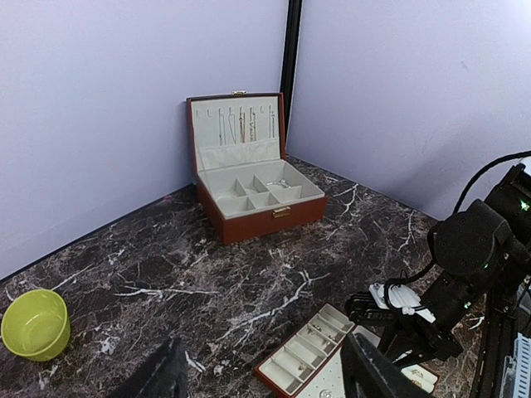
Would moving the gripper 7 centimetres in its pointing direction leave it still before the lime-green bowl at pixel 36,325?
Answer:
yes
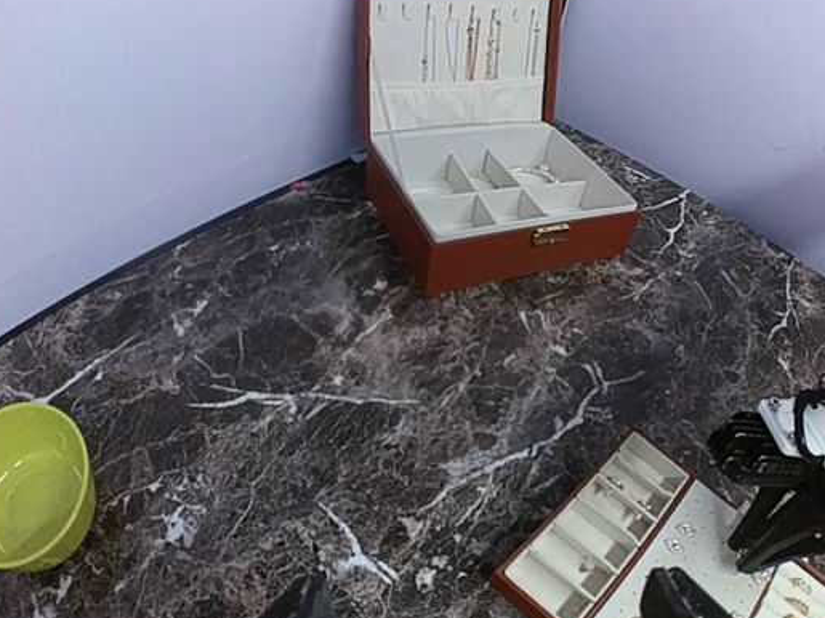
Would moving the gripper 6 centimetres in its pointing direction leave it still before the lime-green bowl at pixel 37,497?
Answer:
yes
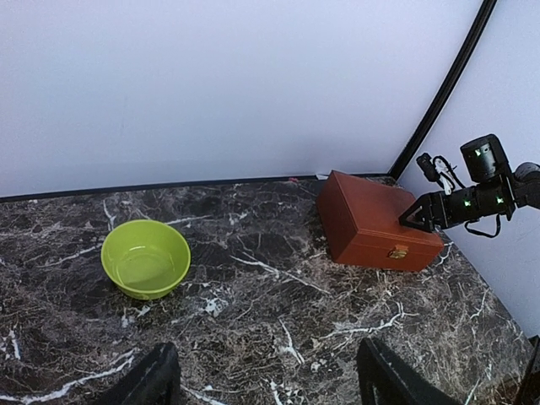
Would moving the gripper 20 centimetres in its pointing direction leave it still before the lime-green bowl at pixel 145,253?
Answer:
yes
